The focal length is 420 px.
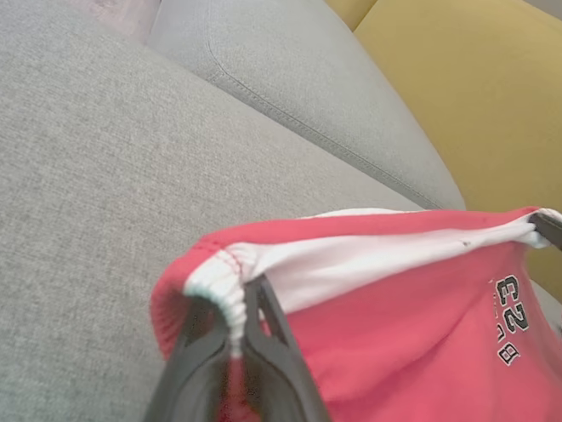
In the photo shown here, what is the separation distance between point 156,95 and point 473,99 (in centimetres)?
85.9

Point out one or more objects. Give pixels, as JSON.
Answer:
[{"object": "garment", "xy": [437, 367]}]

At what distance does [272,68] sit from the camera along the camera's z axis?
562 mm

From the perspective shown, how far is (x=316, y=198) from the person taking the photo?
27.9cm

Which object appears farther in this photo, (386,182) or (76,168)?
(386,182)

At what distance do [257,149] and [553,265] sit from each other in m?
0.649

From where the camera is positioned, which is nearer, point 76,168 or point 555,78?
point 76,168

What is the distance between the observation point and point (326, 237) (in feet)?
0.402

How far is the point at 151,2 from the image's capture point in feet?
4.971

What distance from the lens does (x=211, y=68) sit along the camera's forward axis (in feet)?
1.701

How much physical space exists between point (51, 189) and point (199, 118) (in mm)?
131

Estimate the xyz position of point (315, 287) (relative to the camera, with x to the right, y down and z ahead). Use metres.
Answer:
(0.010, 0.022, 0.118)

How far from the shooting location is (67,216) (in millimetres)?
143

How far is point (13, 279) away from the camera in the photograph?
0.378 ft

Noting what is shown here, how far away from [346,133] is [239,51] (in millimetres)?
179

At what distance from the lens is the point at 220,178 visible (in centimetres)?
22.3

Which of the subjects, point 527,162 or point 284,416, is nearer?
point 284,416

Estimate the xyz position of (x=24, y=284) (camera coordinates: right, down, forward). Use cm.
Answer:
(-7.8, 2.2, 11.6)
